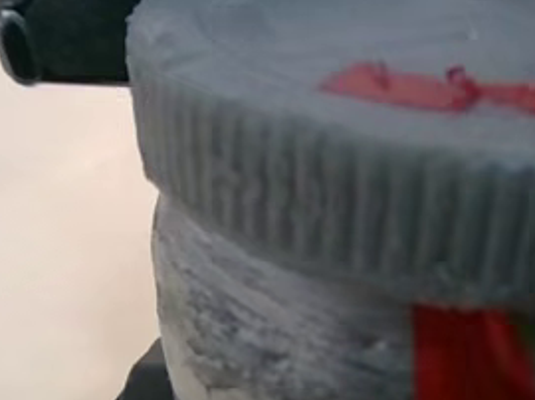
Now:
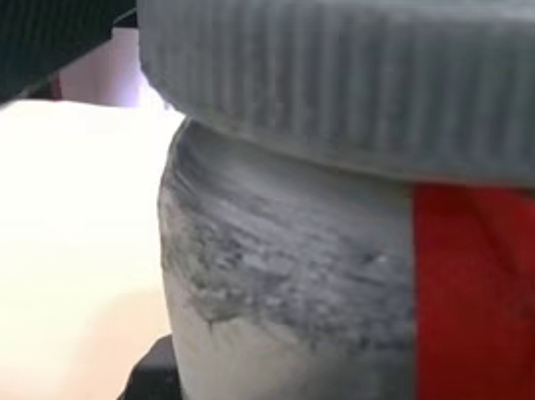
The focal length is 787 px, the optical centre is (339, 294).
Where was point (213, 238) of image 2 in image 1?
moved
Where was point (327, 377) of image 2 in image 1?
moved
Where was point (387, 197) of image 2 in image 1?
moved
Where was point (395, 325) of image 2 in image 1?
moved
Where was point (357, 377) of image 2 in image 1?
moved
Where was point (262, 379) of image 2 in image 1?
moved
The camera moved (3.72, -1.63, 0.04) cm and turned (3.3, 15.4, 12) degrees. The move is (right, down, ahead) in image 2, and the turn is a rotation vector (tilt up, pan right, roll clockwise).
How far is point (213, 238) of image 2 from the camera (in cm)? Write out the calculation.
Match in image 1: it moved, so can't triangulate
Depth ≈ 5.8 cm
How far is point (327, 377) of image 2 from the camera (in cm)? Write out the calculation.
Match in image 1: it moved, so can't triangulate
Depth ≈ 5.5 cm
